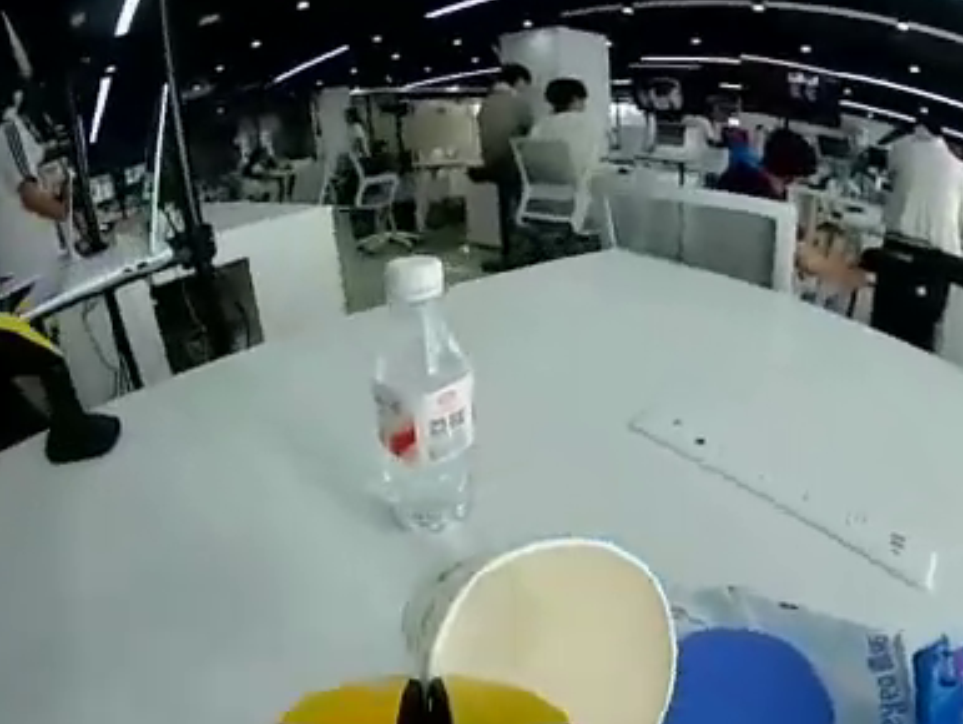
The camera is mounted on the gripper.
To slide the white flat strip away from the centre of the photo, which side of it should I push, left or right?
left
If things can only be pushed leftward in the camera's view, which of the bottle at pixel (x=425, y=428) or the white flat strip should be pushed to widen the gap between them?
the bottle
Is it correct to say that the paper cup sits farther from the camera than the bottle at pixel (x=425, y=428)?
no
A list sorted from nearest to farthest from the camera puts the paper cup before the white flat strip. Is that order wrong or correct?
correct
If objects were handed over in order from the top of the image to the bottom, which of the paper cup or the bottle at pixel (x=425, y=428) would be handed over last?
the paper cup
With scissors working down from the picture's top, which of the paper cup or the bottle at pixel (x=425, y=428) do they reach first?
the bottle
